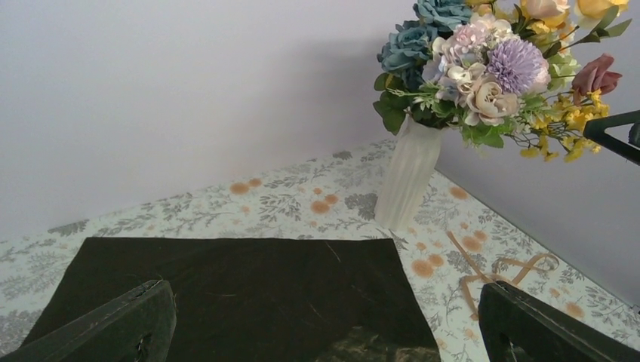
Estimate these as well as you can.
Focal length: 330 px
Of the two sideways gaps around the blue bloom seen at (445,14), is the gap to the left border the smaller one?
no
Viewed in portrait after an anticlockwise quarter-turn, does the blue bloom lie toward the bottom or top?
top
